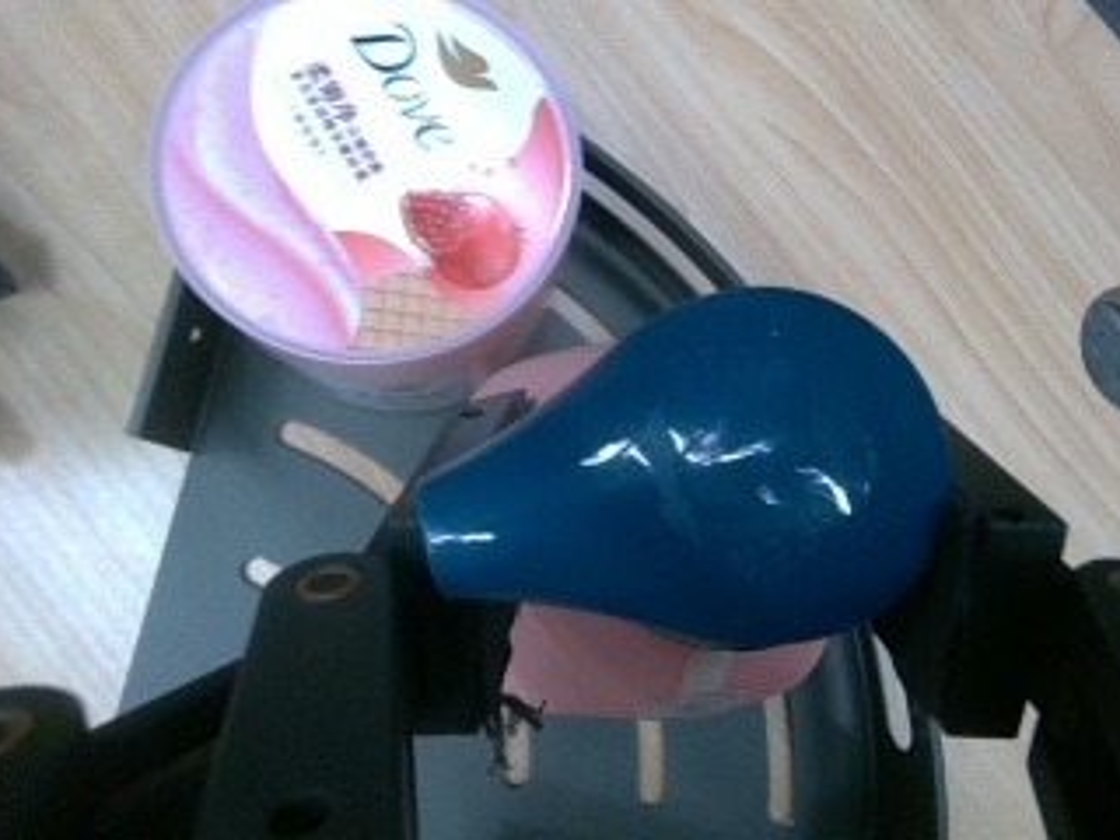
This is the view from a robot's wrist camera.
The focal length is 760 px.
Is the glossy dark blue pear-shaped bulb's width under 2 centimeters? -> no
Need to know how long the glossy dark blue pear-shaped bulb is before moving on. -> 5.3 centimeters
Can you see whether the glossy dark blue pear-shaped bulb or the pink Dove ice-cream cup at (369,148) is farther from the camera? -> the pink Dove ice-cream cup
